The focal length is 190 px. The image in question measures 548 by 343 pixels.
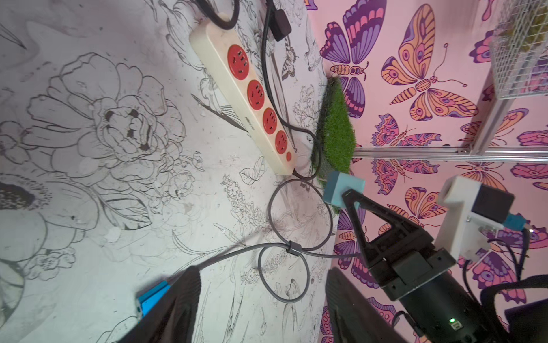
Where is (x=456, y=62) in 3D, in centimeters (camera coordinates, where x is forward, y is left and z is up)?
(49.8, -45.0, 25.3)

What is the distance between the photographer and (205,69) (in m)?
0.227

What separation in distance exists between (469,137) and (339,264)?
1.956 feet

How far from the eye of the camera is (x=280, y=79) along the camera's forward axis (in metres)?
0.369

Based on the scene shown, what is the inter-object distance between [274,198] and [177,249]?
0.639 ft

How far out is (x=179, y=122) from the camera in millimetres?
204

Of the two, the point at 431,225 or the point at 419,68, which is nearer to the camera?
the point at 419,68

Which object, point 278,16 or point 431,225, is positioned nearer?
point 278,16

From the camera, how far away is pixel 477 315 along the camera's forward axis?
0.187 m

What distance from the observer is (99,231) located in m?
0.152

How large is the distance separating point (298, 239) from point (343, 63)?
0.486 meters

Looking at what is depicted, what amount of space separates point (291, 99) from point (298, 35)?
0.137m

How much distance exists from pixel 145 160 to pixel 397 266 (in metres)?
0.255

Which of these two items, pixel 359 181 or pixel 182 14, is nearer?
pixel 182 14

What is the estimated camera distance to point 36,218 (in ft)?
0.403

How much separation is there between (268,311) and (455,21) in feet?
2.252

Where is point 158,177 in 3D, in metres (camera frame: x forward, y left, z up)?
(0.189, 0.116, -0.006)

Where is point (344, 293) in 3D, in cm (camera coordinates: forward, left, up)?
(7.7, -2.7, -4.4)

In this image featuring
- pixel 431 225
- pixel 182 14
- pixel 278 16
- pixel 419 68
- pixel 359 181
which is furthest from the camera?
pixel 431 225

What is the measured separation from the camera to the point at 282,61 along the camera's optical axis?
1.226ft

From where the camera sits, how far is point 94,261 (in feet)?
0.493

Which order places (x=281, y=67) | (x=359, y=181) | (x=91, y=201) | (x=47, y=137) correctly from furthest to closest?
(x=281, y=67)
(x=359, y=181)
(x=91, y=201)
(x=47, y=137)

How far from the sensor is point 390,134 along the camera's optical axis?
0.768 metres
